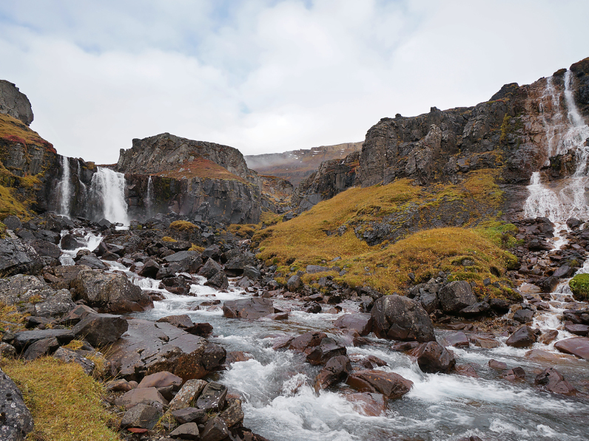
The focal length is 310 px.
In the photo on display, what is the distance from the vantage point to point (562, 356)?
42.8 ft

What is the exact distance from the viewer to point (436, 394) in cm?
1020

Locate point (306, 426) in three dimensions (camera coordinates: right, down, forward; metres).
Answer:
(0.30, 5.35, 8.19)

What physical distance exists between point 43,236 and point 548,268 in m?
47.1

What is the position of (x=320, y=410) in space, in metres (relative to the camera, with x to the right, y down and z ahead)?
(0.72, 5.33, 8.87)

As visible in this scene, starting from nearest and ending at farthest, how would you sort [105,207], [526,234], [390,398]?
[390,398] → [526,234] → [105,207]

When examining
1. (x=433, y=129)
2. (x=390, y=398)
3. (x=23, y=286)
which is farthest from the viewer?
(x=433, y=129)

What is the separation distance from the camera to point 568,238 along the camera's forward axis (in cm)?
2545

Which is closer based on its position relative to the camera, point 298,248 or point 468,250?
point 468,250

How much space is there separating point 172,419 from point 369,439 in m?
4.69

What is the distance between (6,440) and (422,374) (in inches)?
448

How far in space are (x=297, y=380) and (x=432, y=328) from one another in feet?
25.0

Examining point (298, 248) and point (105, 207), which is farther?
point (105, 207)

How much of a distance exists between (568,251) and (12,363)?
98.8 feet

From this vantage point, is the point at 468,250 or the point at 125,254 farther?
the point at 125,254

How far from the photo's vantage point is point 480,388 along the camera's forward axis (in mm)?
10565

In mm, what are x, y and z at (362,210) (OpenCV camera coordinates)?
(8430, -1254, 39202)

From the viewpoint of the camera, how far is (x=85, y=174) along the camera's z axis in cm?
6375

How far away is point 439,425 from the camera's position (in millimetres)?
8472

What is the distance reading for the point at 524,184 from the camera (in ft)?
126

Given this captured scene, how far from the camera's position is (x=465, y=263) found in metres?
21.5

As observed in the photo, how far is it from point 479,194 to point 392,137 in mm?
22684

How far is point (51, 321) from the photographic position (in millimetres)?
9787
